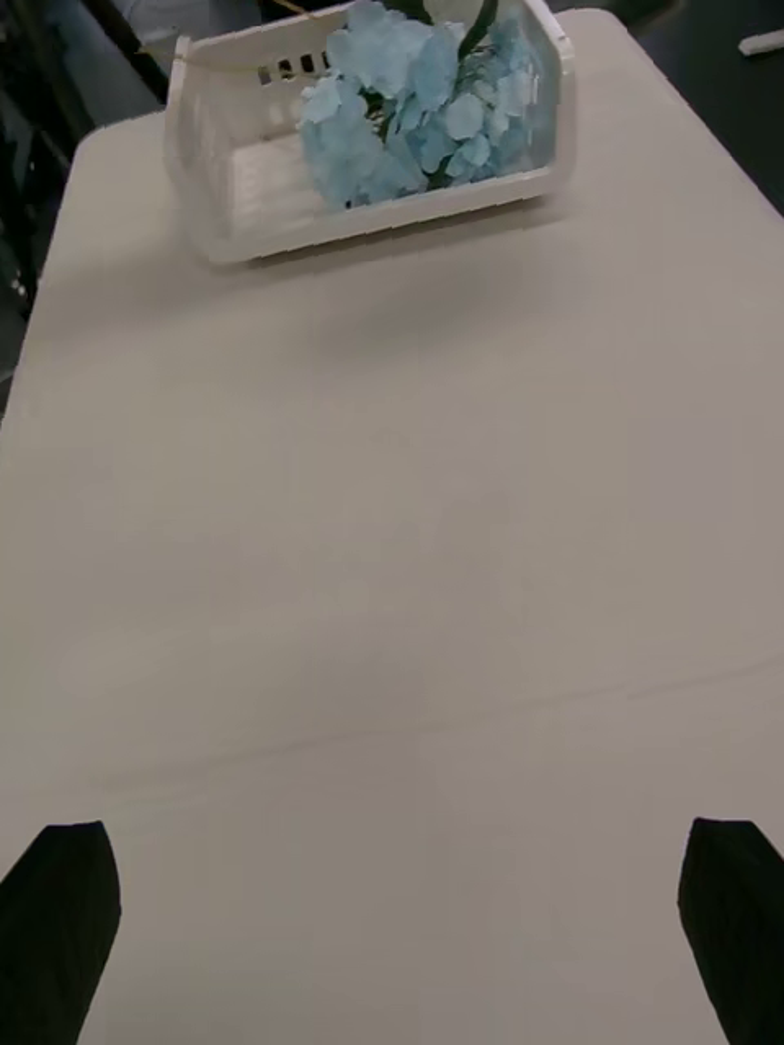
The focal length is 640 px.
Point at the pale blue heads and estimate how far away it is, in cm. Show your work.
Pixel: (415, 98)
Opposite edges: (300, 120), (542, 66)
Size in pixels = √((542 − 300)² + (120 − 66)²) = 248 px
Actual size ≈ 23.3 cm
Depth = focal length × actual size ÷ size in pixels = 640 × 23.3 ÷ 248 = 60.1 cm
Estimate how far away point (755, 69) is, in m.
2.10
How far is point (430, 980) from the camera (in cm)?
31.0
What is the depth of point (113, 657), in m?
0.44
